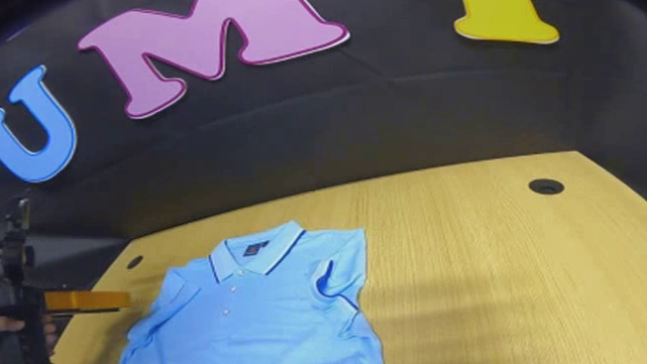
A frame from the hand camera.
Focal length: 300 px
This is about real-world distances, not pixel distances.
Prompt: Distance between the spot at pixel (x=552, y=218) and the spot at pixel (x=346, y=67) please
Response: Close to 15.3 inches.

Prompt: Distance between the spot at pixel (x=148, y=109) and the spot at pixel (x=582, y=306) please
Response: Close to 27.6 inches.

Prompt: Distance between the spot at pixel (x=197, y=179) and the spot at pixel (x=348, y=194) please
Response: Close to 12.2 inches.

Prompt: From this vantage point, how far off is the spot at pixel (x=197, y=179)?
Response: 23.1 inches.

